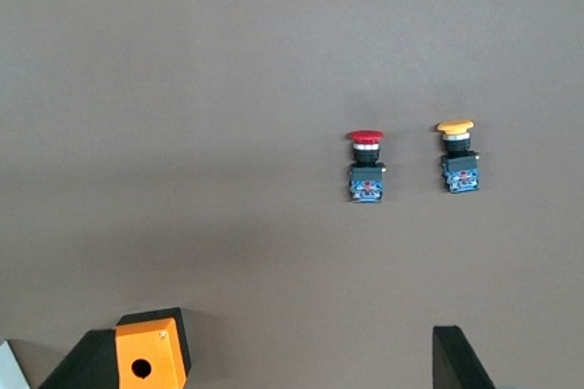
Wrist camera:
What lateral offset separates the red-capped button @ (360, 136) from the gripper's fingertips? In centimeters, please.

7 right

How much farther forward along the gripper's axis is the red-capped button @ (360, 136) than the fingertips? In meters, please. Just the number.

0.43

